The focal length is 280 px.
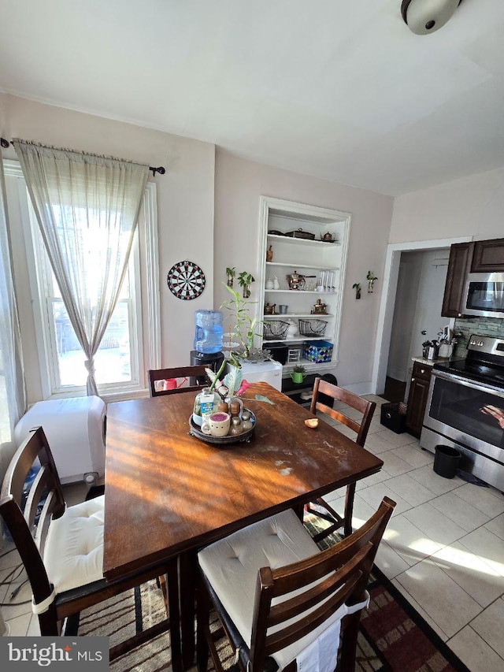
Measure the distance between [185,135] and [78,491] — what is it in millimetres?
3011

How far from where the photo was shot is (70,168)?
6.94 feet

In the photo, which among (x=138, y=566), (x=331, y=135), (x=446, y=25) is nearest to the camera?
(x=138, y=566)

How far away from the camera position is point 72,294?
2.22 m

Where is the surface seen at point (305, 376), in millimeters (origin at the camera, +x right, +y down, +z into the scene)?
(701, 532, 3678)

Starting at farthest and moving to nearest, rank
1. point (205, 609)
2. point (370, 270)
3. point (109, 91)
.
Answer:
point (370, 270) > point (109, 91) > point (205, 609)

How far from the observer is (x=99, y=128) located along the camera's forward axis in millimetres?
2217

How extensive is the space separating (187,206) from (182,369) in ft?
5.00

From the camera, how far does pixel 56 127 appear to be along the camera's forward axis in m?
2.10

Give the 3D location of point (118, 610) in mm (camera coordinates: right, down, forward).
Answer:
(-644, 1323, 1365)

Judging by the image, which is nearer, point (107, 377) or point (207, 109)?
point (207, 109)

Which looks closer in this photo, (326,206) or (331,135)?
(331,135)

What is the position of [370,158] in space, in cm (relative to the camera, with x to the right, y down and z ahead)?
(114, -171, 273)

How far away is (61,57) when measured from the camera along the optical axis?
1.63 m

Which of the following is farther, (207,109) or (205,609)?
(207,109)

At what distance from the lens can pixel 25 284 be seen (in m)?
2.17

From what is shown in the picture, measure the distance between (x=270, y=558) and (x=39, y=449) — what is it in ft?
3.46

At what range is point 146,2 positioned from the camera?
128 centimetres

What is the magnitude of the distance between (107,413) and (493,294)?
3237mm

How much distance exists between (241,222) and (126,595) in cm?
300

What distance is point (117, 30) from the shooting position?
4.70ft

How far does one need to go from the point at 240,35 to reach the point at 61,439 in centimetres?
264

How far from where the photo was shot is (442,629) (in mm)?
1342
